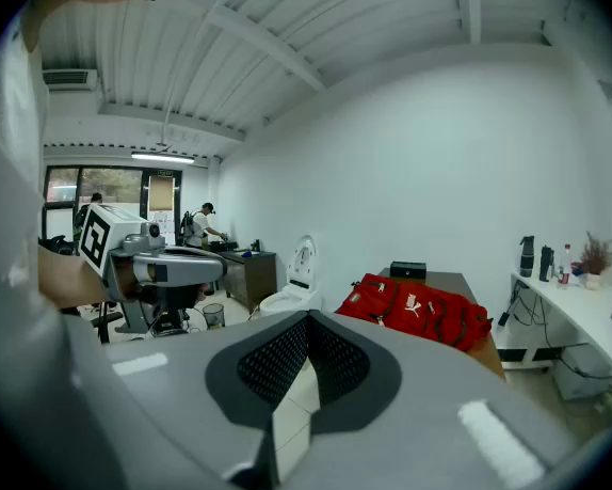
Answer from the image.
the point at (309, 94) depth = 1.54 metres
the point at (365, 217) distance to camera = 1.31 metres
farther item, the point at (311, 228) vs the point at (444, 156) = The point at (311, 228)
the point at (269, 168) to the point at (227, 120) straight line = 1.28 metres
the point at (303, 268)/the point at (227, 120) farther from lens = The point at (227, 120)
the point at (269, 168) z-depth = 2.16 metres
